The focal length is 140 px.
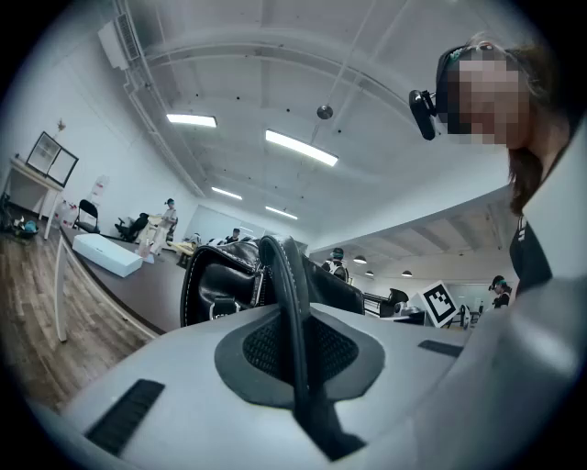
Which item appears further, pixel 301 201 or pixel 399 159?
pixel 301 201

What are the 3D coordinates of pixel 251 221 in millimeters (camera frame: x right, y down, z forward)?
(-1856, -537, 5823)

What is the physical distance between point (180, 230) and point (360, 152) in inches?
255.63

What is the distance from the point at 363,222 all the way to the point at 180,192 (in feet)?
19.729

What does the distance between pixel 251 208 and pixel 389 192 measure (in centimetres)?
522.5

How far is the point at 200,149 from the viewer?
383.0 centimetres

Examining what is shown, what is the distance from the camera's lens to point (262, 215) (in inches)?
237.65

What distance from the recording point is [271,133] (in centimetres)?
184.1

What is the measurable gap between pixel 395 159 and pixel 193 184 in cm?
620.2

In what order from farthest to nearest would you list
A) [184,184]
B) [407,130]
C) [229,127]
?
[184,184]
[229,127]
[407,130]

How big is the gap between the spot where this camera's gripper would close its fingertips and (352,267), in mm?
8798

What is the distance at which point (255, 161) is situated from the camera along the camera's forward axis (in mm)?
3947

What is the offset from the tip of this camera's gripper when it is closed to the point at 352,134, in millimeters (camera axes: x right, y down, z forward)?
(1121, -1998, 2133)

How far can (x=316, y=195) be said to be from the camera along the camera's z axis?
4.761m

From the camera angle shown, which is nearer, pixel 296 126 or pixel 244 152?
pixel 296 126

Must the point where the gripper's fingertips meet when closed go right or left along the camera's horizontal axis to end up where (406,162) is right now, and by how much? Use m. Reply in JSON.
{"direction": "right", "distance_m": 2.192}

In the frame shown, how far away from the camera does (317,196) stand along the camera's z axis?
4.876 meters

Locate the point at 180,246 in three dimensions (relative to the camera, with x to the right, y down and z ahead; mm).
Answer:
(-2276, 247, 2293)

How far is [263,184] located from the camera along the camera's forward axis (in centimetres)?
517.4

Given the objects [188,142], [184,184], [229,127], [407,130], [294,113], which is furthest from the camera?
[184,184]

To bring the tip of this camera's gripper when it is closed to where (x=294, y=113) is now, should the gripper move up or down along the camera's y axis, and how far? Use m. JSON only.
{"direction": "up", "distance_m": 2.385}

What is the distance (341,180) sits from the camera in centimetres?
363.4

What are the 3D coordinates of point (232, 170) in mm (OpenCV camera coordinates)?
(-2368, -2435, 4749)

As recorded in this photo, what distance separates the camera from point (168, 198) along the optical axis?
3.591 meters

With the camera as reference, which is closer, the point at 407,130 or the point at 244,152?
the point at 407,130

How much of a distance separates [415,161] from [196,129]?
549.5 cm

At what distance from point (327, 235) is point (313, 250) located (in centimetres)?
122.0
